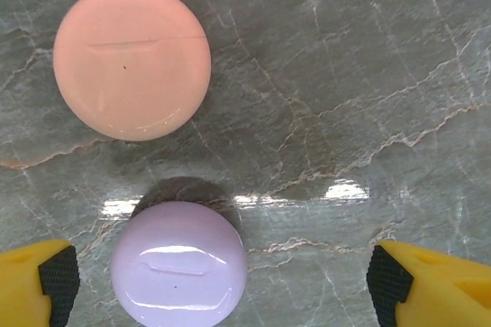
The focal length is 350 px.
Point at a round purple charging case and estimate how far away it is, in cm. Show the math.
Pixel: (179, 267)
Edge pixels: (111, 267), (246, 267)
Size in the image = 246 - 111 = 135 px
Actual size ≈ 4.8 cm
Depth = focal length · actual size / size in the image = 350 · 4.8 / 135 = 12.4 cm
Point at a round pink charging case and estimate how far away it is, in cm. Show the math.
Pixel: (131, 59)
Edge pixels: (52, 62), (211, 62)
Size in the image = 211 - 52 = 159 px
Actual size ≈ 4.9 cm
Depth = focal length · actual size / size in the image = 350 · 4.9 / 159 = 10.8 cm
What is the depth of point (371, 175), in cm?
13.2
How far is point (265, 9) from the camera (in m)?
0.12
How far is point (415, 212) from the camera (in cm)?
13.5
